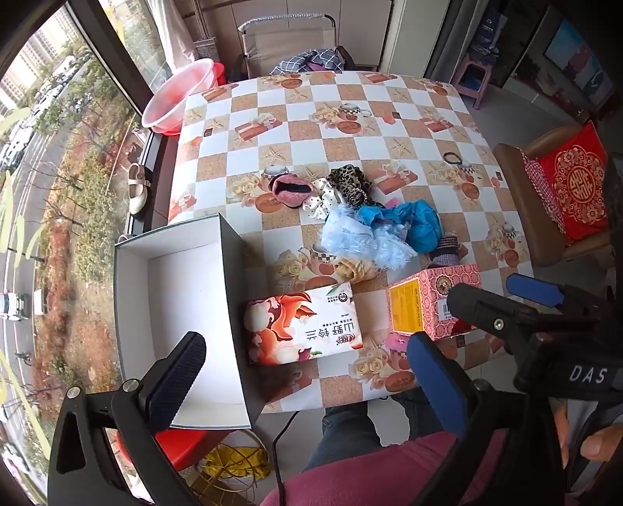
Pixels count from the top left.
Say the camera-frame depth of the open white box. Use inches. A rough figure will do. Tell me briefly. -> I'd say 15 inches.
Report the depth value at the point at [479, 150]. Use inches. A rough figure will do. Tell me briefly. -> Roughly 17 inches from the viewpoint.
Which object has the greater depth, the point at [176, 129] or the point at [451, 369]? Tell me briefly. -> The more distant is the point at [176, 129].
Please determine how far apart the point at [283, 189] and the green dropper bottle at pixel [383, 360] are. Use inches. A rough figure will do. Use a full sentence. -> This image doesn't seem to have a green dropper bottle in it.
